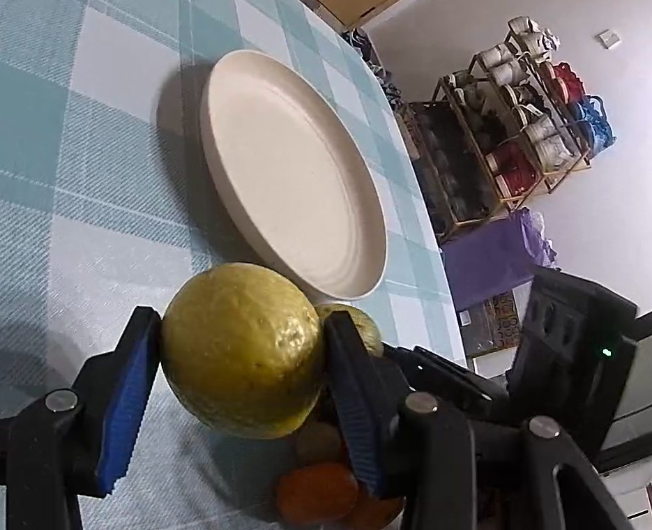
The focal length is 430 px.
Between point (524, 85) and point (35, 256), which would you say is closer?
point (35, 256)

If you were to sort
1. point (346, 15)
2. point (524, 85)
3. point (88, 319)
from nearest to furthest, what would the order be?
point (88, 319)
point (524, 85)
point (346, 15)

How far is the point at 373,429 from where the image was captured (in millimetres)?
79

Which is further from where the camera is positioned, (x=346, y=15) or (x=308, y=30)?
(x=346, y=15)

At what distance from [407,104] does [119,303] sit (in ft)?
6.613

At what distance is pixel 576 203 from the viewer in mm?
1682

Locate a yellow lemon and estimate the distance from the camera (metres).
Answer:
(240, 349), 0.101 metres

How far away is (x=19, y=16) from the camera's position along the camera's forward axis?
0.483 ft

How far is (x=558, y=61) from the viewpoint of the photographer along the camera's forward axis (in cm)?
176.3

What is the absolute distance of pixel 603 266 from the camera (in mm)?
1592

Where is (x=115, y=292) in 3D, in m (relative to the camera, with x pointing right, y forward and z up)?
(-0.087, 0.163, -0.013)

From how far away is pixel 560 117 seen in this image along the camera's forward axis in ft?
5.076

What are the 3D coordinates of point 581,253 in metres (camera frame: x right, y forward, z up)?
(1.144, 1.653, 0.009)

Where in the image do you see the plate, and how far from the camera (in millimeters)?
(294, 175), 311 millimeters

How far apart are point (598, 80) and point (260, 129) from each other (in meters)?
2.115

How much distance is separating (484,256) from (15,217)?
1.655m

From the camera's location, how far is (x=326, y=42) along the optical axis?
52.5cm

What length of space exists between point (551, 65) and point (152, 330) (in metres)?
1.953

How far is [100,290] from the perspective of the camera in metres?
0.157
